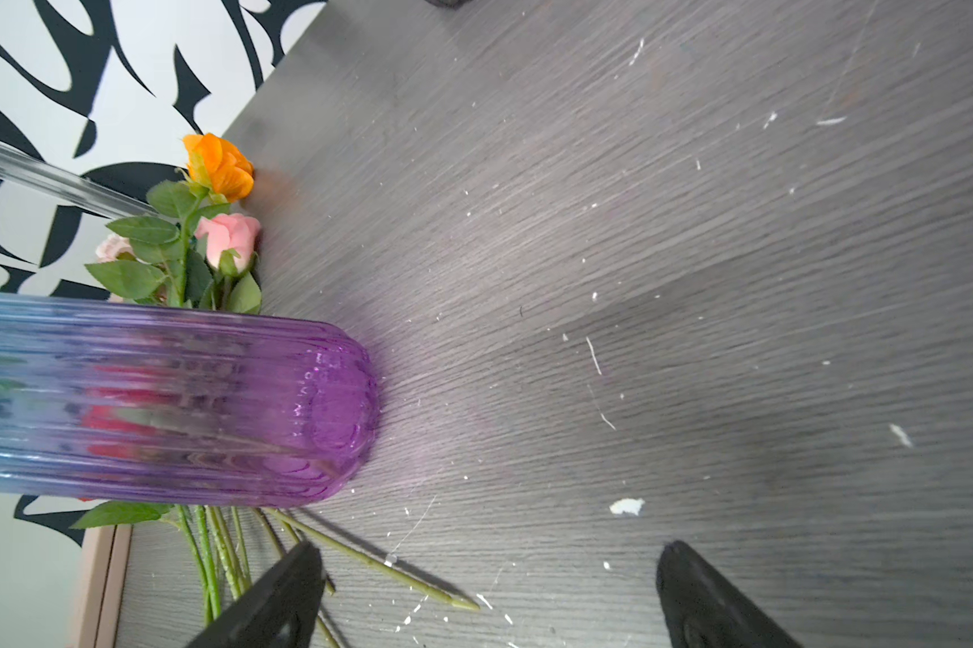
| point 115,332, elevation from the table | 11.9 cm. |
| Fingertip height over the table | 7.0 cm. |
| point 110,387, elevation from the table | 11.6 cm. |
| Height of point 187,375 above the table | 9.4 cm. |
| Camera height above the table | 15.4 cm. |
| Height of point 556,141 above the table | 0.0 cm. |
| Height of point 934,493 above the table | 0.0 cm. |
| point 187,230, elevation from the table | 5.6 cm. |
